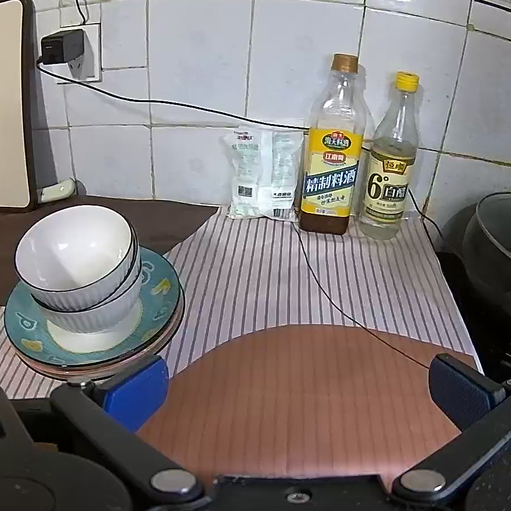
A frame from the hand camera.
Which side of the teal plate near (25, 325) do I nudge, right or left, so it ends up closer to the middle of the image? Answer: Left
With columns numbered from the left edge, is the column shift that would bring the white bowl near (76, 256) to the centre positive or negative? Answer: Positive
